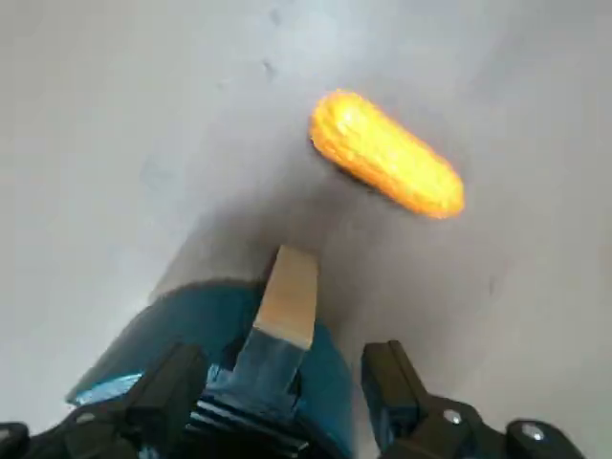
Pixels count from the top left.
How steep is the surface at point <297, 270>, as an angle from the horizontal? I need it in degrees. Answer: 89°
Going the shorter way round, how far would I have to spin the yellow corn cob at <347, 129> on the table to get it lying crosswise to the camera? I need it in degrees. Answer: 31°
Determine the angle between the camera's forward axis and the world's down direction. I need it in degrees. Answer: 19°
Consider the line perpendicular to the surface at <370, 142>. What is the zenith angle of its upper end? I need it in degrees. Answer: 12°
